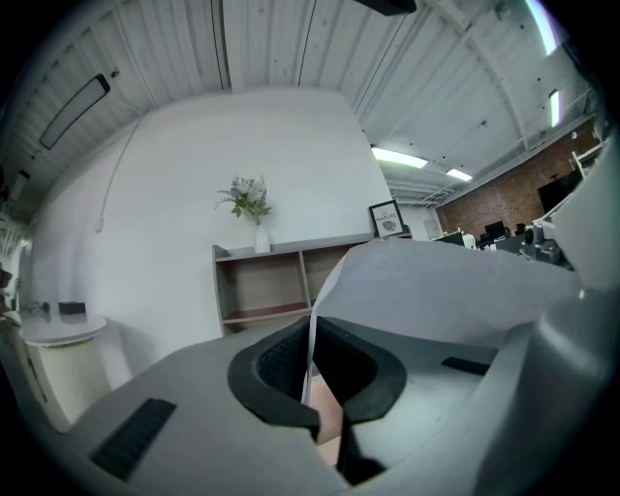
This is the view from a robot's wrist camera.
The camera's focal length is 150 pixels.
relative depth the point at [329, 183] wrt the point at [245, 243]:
0.182 m
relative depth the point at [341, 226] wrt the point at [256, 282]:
0.169 m
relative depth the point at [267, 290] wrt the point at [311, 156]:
-0.217 m
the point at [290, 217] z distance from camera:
0.760 m
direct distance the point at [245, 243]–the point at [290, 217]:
0.265 m
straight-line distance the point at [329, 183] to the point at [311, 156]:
0.236 m
